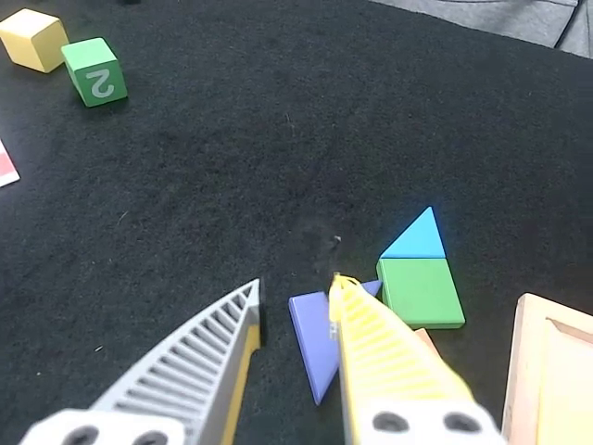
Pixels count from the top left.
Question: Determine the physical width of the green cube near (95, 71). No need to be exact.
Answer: 3cm

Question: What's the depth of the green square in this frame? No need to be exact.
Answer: 20cm

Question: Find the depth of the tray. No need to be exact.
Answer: 18cm

